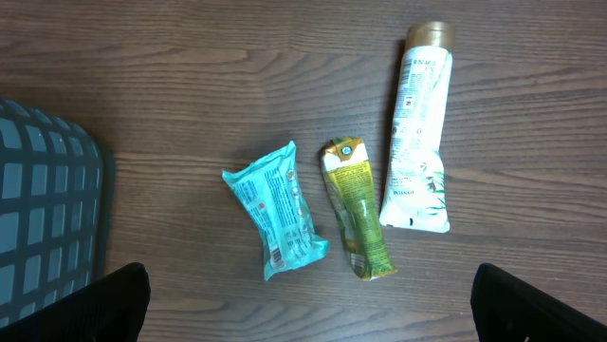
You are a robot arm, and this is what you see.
Compared with the barcode label seen at 277,261, the grey basket seen at 51,158 sits to the left in the photo.
To line the pale green plastic wipes pack seen at 264,185 up with the gripper, the robot's other arm would have to move it in this image to the right.
In this shot, the vertical image direction of the barcode label seen at 277,261 with respect to the grey basket seen at 51,158 is down.
Sliding the pale green plastic wipes pack seen at 264,185 over to the barcode label seen at 277,261 would move it in the image in this vertical direction: down.
